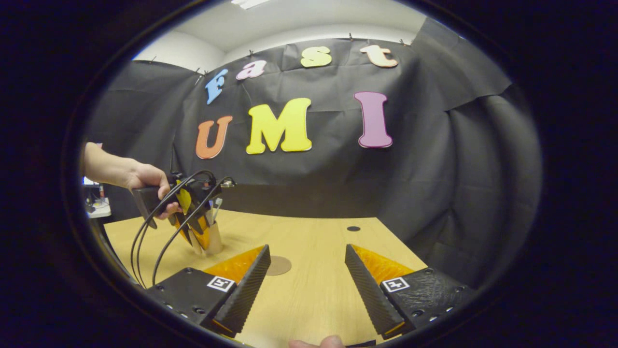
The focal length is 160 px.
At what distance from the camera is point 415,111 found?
0.550 m

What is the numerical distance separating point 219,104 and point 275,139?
631 mm

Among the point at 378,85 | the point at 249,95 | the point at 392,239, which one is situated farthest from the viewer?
the point at 249,95

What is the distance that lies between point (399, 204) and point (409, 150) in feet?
0.916

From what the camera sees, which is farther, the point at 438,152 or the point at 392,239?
the point at 438,152

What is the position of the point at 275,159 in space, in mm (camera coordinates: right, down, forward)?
(-172, -103, 738)

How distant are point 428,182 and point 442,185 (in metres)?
0.085

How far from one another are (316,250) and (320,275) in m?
0.127

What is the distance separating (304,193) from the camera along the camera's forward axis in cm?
71.7

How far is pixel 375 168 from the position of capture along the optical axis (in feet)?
2.072

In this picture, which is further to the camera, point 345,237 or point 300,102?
point 300,102

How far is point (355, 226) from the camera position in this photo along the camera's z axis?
58.3 centimetres

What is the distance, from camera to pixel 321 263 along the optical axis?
0.337 meters

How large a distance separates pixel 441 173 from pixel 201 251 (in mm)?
984

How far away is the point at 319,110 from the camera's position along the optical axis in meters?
0.683

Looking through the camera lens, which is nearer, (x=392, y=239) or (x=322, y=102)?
(x=392, y=239)

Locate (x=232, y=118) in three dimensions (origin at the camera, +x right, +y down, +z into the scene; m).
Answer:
(-0.499, -0.432, 0.819)

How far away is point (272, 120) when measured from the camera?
75.2 centimetres

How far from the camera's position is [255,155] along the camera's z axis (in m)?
0.767

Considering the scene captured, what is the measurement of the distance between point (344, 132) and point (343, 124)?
0.041 metres

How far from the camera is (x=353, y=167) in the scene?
2.140ft

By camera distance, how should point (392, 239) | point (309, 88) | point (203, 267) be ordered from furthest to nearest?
point (309, 88) > point (392, 239) > point (203, 267)

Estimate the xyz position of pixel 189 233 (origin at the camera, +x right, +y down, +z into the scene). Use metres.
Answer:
(-0.317, 0.163, 0.280)
